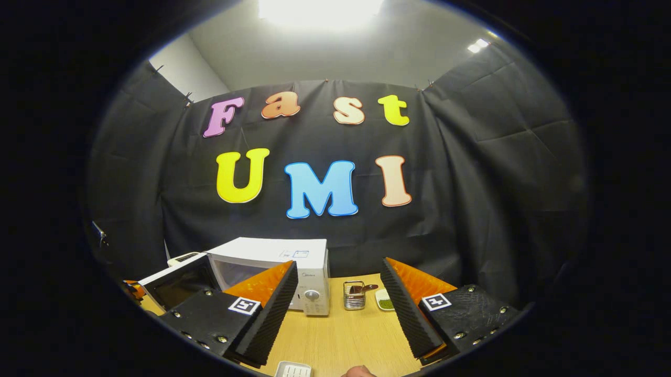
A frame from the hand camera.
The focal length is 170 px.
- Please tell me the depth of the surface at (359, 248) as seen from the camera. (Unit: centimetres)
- Maybe 77.4 cm.
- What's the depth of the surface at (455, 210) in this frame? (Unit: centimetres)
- The camera is 74.7 cm from the surface at (455, 210).
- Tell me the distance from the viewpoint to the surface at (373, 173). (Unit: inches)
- Estimated at 32.9 in.
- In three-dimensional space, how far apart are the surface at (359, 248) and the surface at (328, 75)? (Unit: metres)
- approx 2.608 m
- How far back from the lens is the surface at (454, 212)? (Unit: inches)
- Its depth is about 29.6 in.
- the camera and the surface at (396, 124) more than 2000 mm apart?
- no
